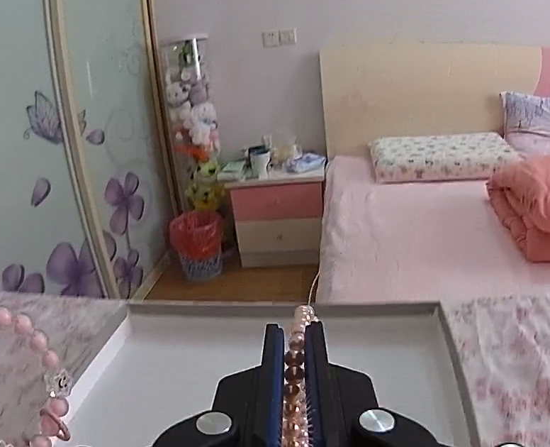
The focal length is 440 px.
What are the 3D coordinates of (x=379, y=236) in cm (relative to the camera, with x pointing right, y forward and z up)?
(32.2, 132.7, -4.0)

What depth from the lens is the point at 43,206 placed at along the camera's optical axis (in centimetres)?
137.9

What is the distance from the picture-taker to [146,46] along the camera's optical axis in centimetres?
212.7

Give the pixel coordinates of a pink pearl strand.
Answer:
(295, 404)

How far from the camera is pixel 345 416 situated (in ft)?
0.26

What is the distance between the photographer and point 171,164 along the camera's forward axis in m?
2.41

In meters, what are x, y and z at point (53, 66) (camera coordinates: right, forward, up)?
(-0.828, 1.406, 0.581)

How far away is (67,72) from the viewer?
1.43 meters

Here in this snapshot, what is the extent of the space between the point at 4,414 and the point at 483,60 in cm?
228.1

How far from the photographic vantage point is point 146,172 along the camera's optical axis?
6.997ft

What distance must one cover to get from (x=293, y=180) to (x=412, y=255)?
894 millimetres

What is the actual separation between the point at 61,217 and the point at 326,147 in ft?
4.48

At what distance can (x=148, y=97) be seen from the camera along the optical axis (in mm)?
2163

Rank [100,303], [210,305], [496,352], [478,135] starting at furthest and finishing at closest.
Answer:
[478,135] > [100,303] > [210,305] > [496,352]

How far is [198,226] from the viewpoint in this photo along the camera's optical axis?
7.025 ft

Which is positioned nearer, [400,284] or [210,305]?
[210,305]

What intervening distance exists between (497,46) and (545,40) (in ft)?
1.06

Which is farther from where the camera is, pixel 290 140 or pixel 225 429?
pixel 290 140
